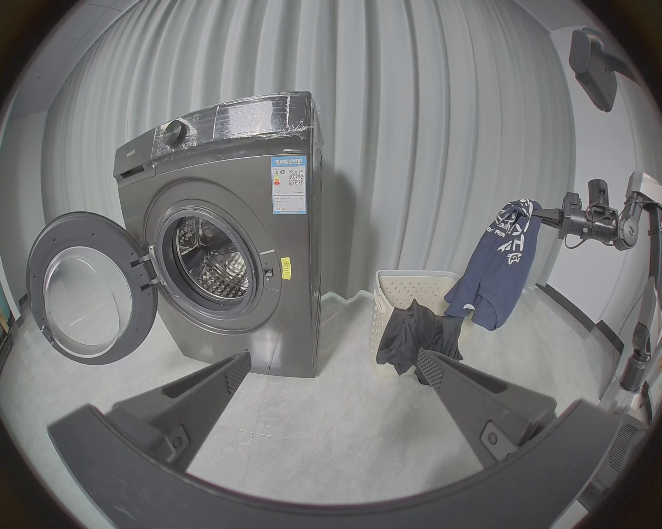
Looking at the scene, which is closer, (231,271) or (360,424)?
(360,424)

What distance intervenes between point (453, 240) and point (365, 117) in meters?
0.804

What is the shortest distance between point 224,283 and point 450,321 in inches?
32.75

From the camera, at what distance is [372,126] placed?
0.702 m

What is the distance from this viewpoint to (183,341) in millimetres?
547

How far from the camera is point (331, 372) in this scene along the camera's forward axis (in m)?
0.644

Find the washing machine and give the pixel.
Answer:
(228,241)

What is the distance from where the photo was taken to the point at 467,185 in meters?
0.770

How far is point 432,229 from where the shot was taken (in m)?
0.878

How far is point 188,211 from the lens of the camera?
1.107ft

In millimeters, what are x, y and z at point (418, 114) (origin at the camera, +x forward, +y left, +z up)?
(653, -428, 730)

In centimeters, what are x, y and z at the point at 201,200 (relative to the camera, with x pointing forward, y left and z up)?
(33.6, 29.1, 14.4)

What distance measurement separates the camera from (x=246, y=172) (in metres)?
0.303

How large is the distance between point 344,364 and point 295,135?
0.767 metres

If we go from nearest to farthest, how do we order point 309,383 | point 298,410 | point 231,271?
point 298,410 < point 309,383 < point 231,271

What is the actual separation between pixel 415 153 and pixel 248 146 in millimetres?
805

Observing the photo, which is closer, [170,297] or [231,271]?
[170,297]

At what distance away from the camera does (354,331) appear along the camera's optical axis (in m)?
0.849
